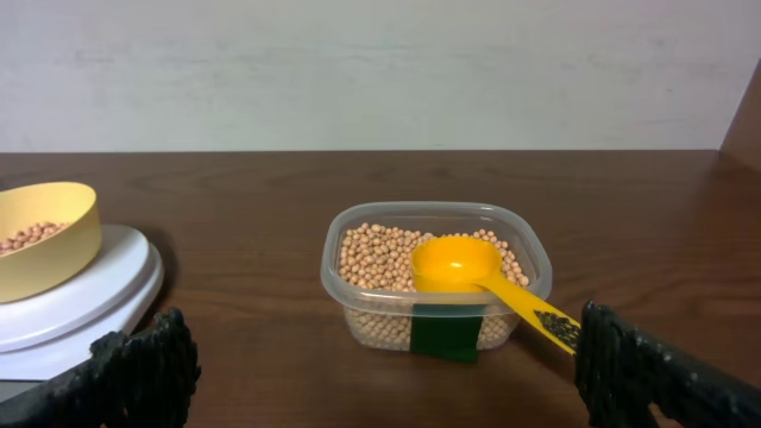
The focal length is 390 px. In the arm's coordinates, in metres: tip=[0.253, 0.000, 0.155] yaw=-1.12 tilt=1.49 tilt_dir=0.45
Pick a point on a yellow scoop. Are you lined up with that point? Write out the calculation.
Yellow scoop: pixel (456, 260)
Going straight down, the gripper lands: below the picture
Gap right in the picture ~ 0.055 m
Gap up in the picture ~ 0.164 m
Picture right, in the arm's axes = (cos(yaw), sin(yaw)) = (cos(-1.12), sin(-1.12)) = (0.436, -0.900)
Picture up, in the arm's axes = (-sin(yaw), cos(yaw)) = (0.900, 0.436)
Move = gap right * picture right + gap up * picture up = 0.055 * (0.436, -0.900) + 0.164 * (0.900, 0.436) = (0.172, 0.022) m
Target = tip + move = (0.253, 0.000) + (0.172, 0.022) = (0.425, 0.022) m
Distance to move = sqrt(0.172**2 + 0.022**2) = 0.173 m
Lined up (within 0.02 m)? 0.173 >= 0.02, so no
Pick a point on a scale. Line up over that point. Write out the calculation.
Scale: pixel (96, 304)
Going straight down, the gripper lands: below the picture
Gap right in the picture ~ -0.210 m
Gap up in the picture ~ 0.145 m
Picture right, in the arm's axes = (cos(yaw), sin(yaw)) = (cos(-1.12), sin(-1.12)) = (0.436, -0.900)
Picture up, in the arm's axes = (-sin(yaw), cos(yaw)) = (0.900, 0.436)
Move = gap right * picture right + gap up * picture up = -0.210 * (0.436, -0.900) + 0.145 * (0.900, 0.436) = (0.039, 0.252) m
Target = tip + move = (0.253, 0.000) + (0.039, 0.252) = (0.292, 0.252) m
Distance to move = sqrt(0.039**2 + 0.252**2) = 0.255 m
Lined up before moving (within 0.02 m)? 0.255 >= 0.02, so no
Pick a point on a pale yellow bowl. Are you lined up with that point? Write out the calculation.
Pale yellow bowl: pixel (41, 265)
Going straight down, the gripper lands: below the picture
Gap right in the picture ~ -0.232 m
Gap up in the picture ~ 0.142 m
Picture right, in the arm's axes = (cos(yaw), sin(yaw)) = (cos(-1.12), sin(-1.12)) = (0.436, -0.900)
Picture up, in the arm's axes = (-sin(yaw), cos(yaw)) = (0.900, 0.436)
Move = gap right * picture right + gap up * picture up = -0.232 * (0.436, -0.900) + 0.142 * (0.900, 0.436) = (0.027, 0.271) m
Target = tip + move = (0.253, 0.000) + (0.027, 0.271) = (0.280, 0.271) m
Distance to move = sqrt(0.027**2 + 0.271**2) = 0.272 m
Lined up (within 0.02 m)? 0.272 >= 0.02, so no
